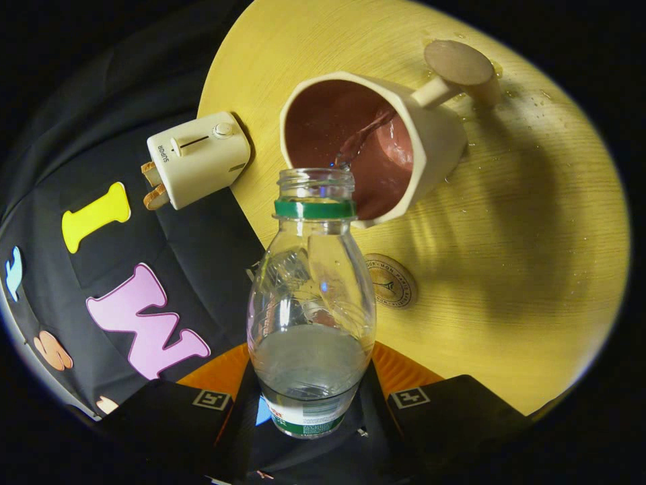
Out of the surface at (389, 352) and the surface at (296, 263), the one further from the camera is the surface at (389, 352).
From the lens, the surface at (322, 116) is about 125 mm away.
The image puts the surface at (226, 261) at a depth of 578 mm.
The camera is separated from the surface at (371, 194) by 140 mm.
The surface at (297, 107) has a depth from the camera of 105 mm.
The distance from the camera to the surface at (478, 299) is 191 mm.
